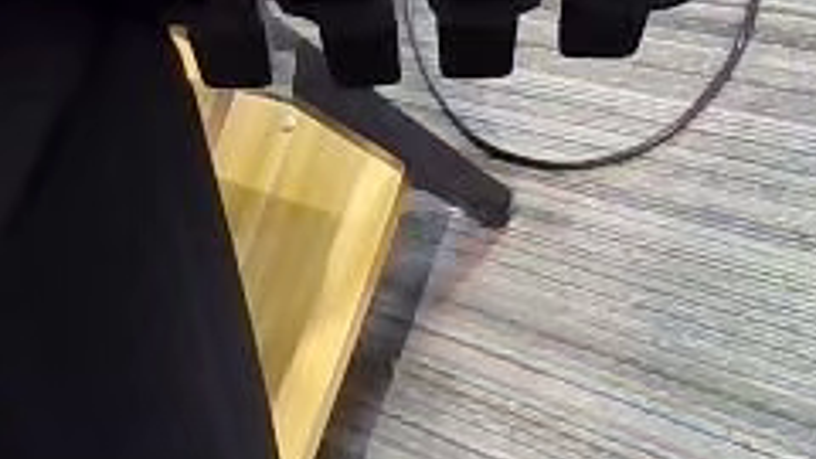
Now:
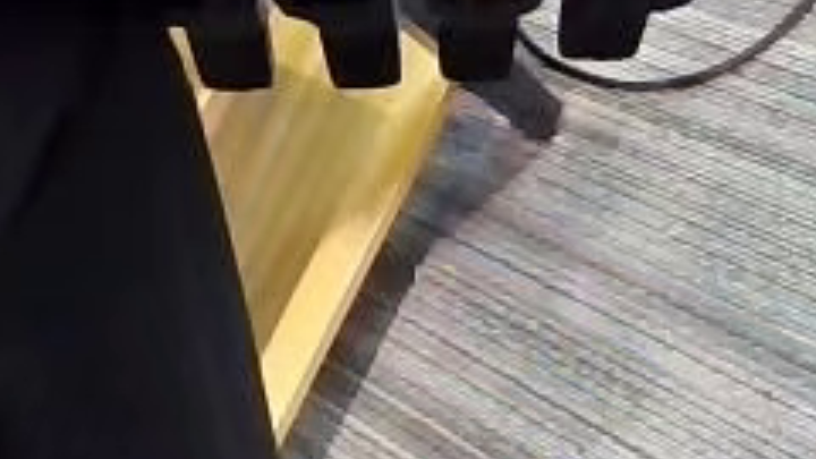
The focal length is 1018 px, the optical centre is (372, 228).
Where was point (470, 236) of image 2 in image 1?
[442, 325]
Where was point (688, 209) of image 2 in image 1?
[644, 275]
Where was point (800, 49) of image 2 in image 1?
[726, 114]
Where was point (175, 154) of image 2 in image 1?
on the gripper
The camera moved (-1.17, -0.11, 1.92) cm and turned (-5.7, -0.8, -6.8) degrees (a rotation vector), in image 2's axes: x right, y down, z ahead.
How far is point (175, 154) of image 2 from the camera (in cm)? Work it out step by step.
Match in image 1: it moves with the camera, so can't triangulate
Depth by eye ≈ 5.9 cm
